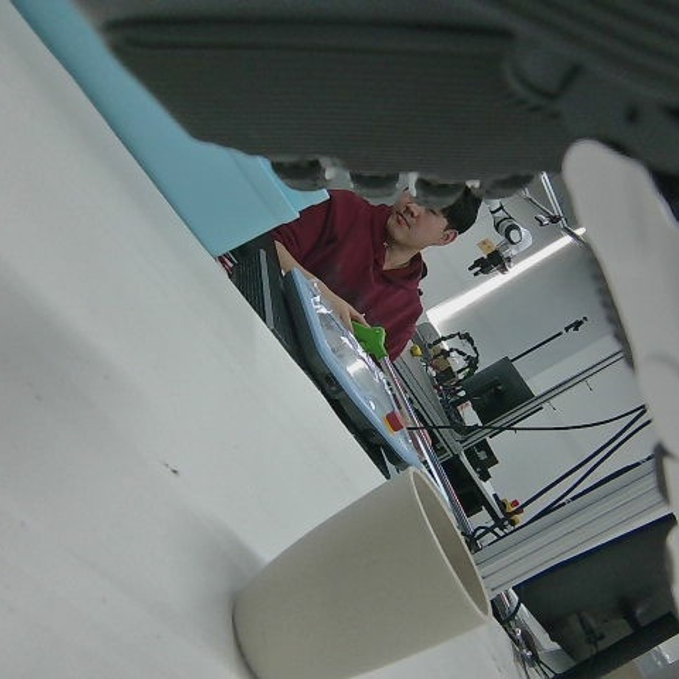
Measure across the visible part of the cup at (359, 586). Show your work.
Actual size ≈ 12.0 cm
Edges: (239, 643), (462, 539)
Size in pixels = sqrt((462 - 239)^2 + (643 - 539)^2) = 246 px
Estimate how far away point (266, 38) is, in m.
0.08
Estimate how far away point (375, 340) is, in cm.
131.7
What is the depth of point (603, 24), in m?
0.06
